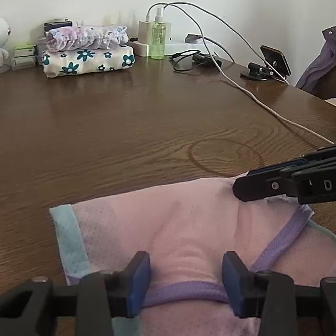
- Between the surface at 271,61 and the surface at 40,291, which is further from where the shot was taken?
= surface at 271,61
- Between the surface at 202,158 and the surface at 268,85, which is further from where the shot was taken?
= surface at 268,85
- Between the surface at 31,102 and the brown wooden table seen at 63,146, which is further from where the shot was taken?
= surface at 31,102
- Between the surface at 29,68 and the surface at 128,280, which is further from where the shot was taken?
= surface at 29,68
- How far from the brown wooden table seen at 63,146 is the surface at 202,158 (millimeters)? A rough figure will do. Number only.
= 144
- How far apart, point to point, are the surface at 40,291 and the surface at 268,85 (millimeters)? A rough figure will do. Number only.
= 581
